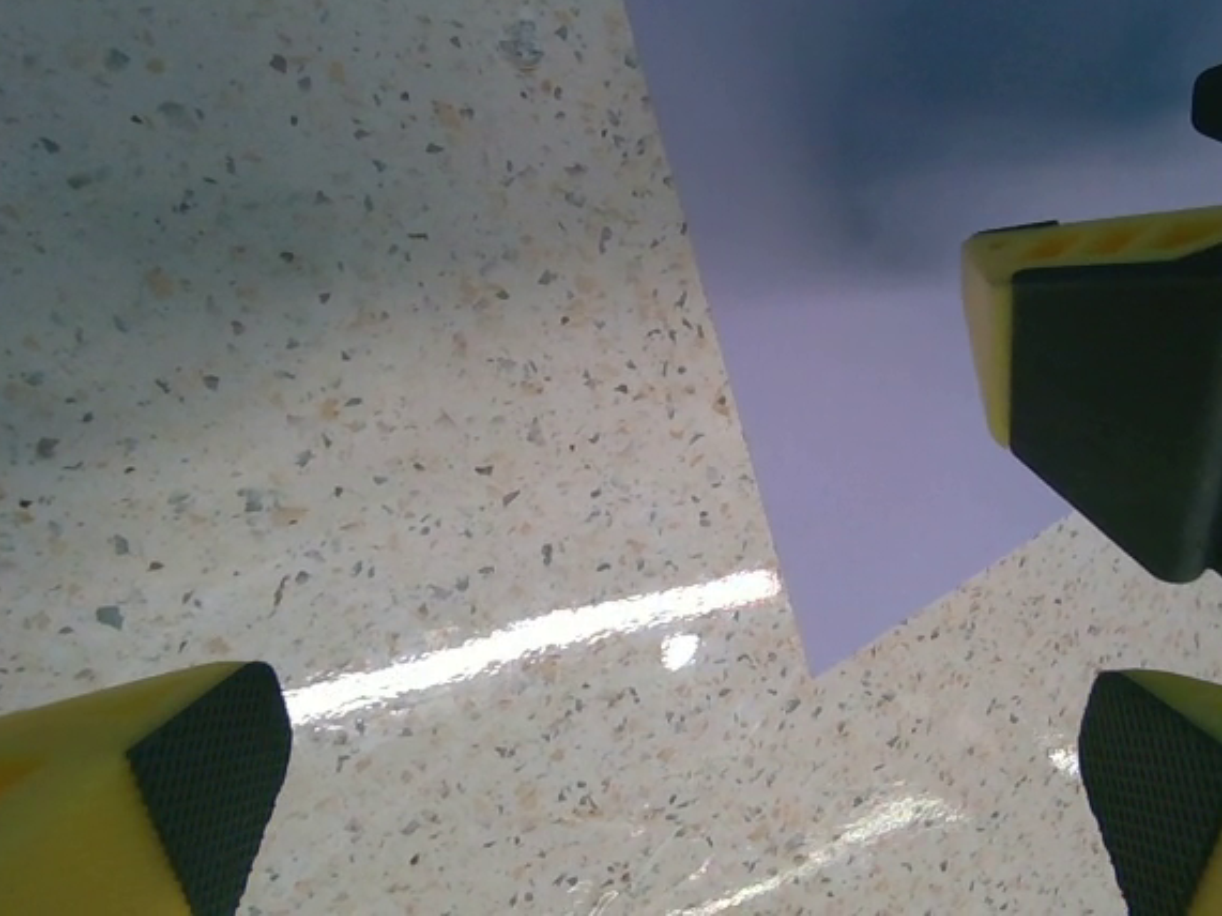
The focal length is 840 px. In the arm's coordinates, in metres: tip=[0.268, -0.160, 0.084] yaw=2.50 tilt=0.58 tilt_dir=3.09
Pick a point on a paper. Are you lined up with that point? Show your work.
Paper: at (891, 71)
Spot straight below the gripper: (494, 525)
Error right in the image ≈ 0.092 m
Error up in the image ≈ 0.091 m
Image right, in the arm's axes = (cos(yaw), sin(yaw)) = (cos(2.50), sin(2.50)) = (-0.801, 0.598)
Image up, in the arm's axes = (-sin(yaw), cos(yaw)) = (-0.598, -0.801)
Move = error right · image right + error up · image up = 0.092 · (-0.801, 0.598) + 0.091 · (-0.598, -0.801) = (-0.128, -0.018) m
Target = tip + move = (0.268, -0.160) + (-0.128, -0.018) = (0.140, -0.178) m
Distance to move = √((-0.128)² + (-0.018)²) = 0.129 m
Lined up (within 0.02 m)? 0.129 ≥ 0.02, so no
